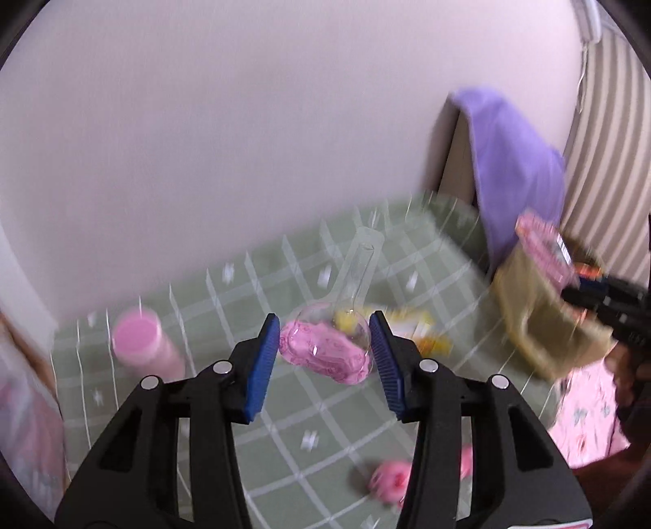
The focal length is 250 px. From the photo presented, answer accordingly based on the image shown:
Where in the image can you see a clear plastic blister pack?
(326, 352)

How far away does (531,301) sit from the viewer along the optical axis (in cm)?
23.4

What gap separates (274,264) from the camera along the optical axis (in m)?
0.287

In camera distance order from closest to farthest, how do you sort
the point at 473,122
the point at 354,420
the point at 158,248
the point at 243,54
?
the point at 243,54
the point at 354,420
the point at 158,248
the point at 473,122

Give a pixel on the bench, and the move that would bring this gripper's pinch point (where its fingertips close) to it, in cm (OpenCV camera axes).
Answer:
(285, 411), offset (-3.3, 10.3, 6.8)

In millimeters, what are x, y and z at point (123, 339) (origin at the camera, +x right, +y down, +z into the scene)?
(-166, 65, 153)

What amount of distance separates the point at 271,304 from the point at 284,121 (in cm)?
19.5

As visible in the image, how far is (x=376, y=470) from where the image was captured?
0.148m

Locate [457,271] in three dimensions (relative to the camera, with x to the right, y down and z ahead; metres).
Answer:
(0.196, 0.014, 0.324)

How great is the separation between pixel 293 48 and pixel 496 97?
0.363 metres

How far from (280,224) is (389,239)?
0.466 feet

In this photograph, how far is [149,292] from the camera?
24.4cm

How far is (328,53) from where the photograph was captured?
0.595ft

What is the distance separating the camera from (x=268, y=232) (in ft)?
0.945

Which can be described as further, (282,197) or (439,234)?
(439,234)

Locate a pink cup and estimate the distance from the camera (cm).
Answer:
[143, 346], 15.5 cm

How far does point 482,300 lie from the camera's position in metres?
0.312

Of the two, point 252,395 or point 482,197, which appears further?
point 482,197

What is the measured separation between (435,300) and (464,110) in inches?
11.18

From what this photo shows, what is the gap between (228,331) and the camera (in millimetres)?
251
